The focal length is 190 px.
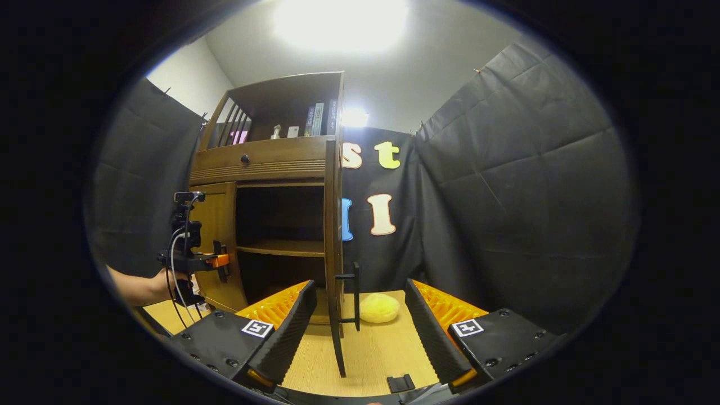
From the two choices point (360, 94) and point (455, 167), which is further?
point (360, 94)

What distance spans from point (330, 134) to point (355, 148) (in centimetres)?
70.6

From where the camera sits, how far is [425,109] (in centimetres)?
190.4

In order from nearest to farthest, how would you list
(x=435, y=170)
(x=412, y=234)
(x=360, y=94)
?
1. (x=435, y=170)
2. (x=412, y=234)
3. (x=360, y=94)

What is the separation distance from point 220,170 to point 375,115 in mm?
2111

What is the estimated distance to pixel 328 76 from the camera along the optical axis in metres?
0.57

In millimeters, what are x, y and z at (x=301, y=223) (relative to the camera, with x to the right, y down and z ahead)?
(-293, 92, 844)

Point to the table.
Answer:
(366, 355)

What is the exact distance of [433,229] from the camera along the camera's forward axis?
3.378 feet

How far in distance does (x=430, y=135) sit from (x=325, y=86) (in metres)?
0.81

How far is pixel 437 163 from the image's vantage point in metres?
1.04

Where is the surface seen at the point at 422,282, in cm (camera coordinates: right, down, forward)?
(41.0, 57.9, 107.5)

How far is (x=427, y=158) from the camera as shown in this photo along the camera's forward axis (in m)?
1.17

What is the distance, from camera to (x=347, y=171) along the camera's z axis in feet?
4.13

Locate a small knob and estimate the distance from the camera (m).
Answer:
(245,159), 0.453 m

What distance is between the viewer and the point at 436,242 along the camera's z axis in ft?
3.23

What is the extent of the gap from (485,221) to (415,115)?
6.164 ft

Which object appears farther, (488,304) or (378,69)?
(378,69)

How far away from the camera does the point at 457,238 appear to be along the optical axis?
0.86 metres
